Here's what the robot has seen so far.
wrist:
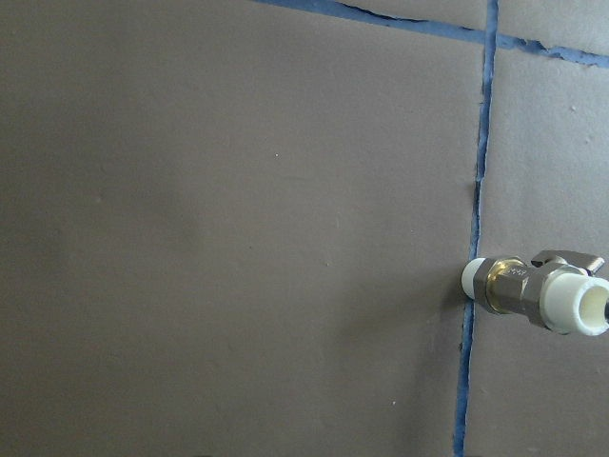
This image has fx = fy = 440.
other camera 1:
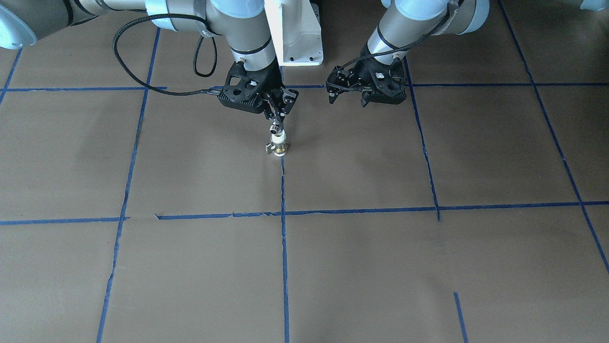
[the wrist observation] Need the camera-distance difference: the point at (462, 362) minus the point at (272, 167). About 4.5cm
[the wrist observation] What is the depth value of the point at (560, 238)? About 35.2cm
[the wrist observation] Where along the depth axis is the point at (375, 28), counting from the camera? About 30.2cm
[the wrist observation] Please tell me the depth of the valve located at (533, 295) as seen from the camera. About 25.9cm
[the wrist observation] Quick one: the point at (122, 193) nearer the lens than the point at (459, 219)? Yes
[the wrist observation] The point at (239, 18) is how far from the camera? About 27.7cm
